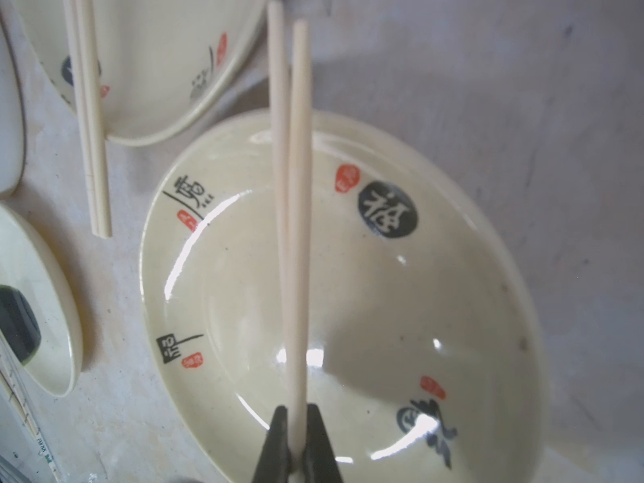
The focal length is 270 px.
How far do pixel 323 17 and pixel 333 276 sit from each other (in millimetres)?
71

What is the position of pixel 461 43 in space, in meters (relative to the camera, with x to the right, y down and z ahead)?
(0.033, -0.043, 0.070)

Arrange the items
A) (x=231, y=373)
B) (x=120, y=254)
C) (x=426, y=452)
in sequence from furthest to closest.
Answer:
(x=120, y=254), (x=231, y=373), (x=426, y=452)

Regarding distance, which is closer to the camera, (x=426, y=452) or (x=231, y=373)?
(x=426, y=452)

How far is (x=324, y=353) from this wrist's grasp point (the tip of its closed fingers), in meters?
0.020

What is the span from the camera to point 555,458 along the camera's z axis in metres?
0.077

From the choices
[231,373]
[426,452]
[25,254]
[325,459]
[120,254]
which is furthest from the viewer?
[25,254]

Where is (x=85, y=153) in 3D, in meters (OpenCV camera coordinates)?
(-0.096, -0.033, 0.104)

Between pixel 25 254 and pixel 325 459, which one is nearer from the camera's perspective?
pixel 325 459

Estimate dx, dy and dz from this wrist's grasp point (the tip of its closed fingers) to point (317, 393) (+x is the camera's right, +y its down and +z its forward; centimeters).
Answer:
(0.6, 0.1, 1.4)

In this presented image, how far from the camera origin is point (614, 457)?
0.071 m

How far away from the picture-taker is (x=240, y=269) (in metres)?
0.110

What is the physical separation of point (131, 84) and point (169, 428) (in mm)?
189

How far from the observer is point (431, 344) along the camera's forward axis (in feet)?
0.286

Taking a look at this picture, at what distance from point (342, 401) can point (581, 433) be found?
0.067 m

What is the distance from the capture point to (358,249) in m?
0.090

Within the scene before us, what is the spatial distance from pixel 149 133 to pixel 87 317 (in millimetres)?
169

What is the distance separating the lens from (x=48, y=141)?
0.512 ft

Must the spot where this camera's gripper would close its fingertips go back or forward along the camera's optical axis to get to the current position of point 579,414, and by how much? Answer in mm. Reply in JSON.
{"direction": "back", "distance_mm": 19}

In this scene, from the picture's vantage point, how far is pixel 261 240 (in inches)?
4.03

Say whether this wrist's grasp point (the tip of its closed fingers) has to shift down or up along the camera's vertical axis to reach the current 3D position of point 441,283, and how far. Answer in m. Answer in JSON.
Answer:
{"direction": "up", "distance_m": 0.044}

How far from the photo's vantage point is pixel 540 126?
67mm

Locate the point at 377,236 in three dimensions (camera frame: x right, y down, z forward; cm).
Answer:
(1.7, -0.1, 8.7)

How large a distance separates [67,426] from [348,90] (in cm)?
40.3

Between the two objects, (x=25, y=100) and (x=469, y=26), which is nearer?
(x=469, y=26)

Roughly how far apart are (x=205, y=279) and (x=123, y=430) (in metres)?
0.187

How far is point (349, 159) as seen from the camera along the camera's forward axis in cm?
8.0
